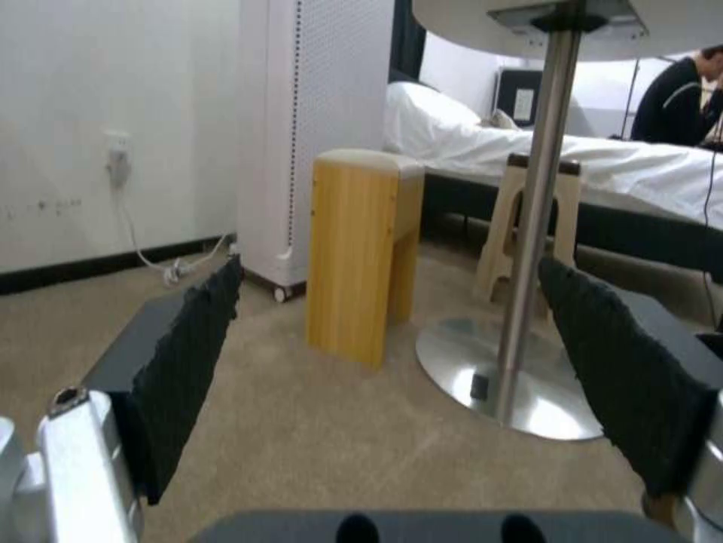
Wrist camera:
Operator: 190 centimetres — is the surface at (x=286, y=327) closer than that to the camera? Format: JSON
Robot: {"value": true}
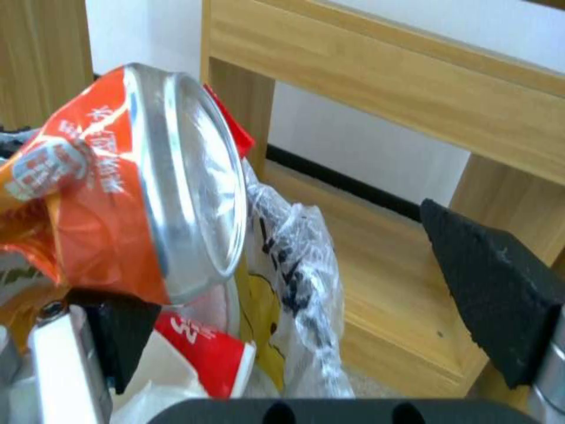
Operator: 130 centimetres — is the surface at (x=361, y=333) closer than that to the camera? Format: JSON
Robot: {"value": true}
